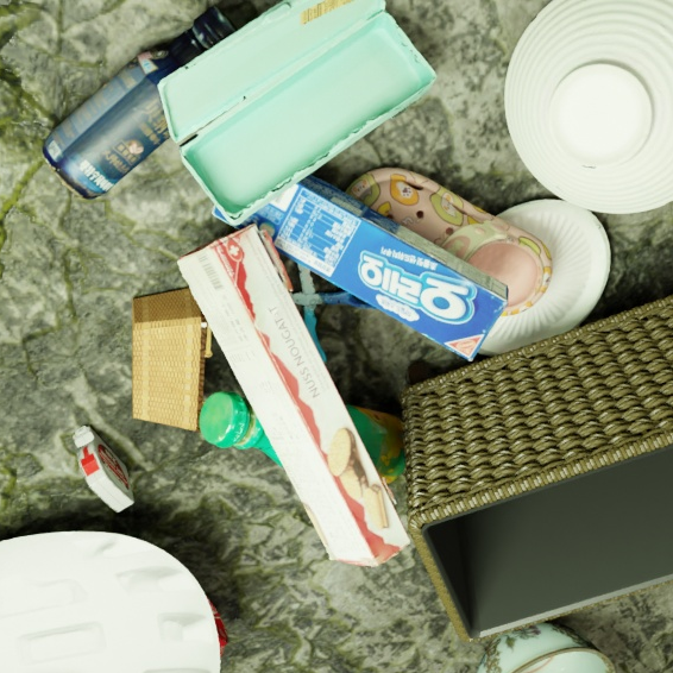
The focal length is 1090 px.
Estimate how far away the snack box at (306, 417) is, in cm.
83.4
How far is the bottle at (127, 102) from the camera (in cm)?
76.4
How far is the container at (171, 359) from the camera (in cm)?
89.1
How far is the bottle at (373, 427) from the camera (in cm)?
93.5
